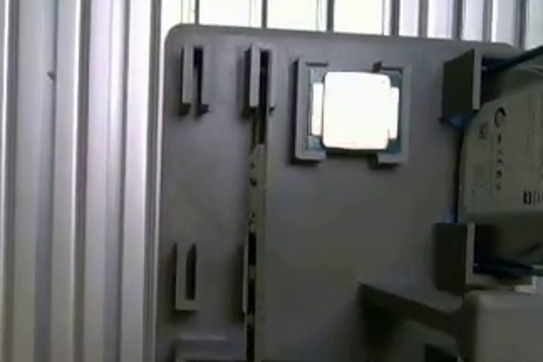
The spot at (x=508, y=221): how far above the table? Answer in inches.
It's 2.6 inches up.

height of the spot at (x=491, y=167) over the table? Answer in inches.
It's 2.0 inches up.

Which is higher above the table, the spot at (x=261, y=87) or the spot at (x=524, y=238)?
The spot at (x=524, y=238) is higher.

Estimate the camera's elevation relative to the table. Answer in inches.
The camera is at 15.0 inches.

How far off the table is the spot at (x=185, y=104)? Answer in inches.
It's 0.9 inches up.

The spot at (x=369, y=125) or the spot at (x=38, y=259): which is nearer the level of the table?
It's the spot at (x=38, y=259).

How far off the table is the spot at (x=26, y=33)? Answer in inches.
Its height is 0.0 inches.

